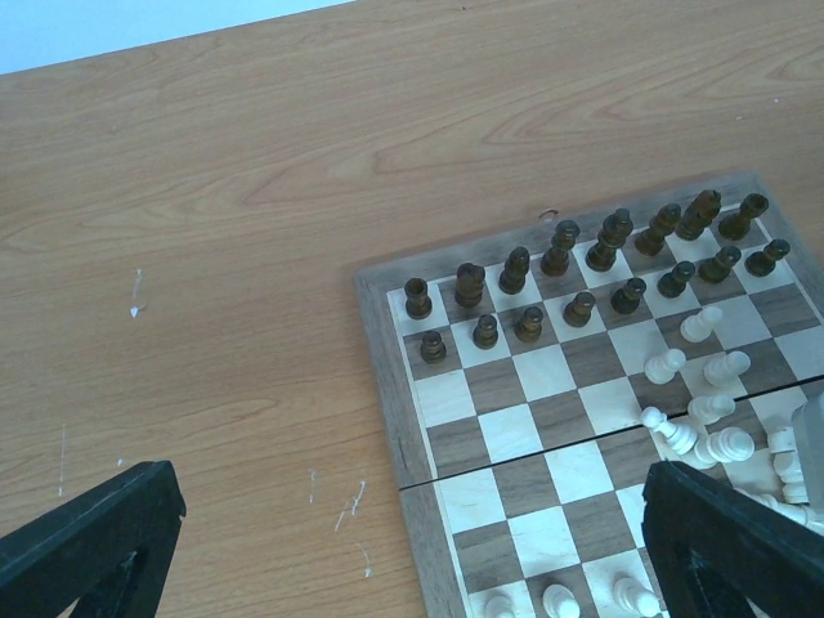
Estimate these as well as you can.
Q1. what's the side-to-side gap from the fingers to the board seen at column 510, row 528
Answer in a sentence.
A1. The off-center distance of the board seen at column 510, row 528 from the gripper centerline is 2.1 inches to the right.

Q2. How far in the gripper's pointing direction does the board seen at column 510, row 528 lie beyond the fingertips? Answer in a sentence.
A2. Along the gripper's pointing direction, the board seen at column 510, row 528 lies ahead of the fingertips by 4.9 inches.

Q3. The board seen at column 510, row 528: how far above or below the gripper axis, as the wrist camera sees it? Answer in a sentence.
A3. According to the wrist camera, the board seen at column 510, row 528 sits relative to the claw's center line at 5.8 inches down.

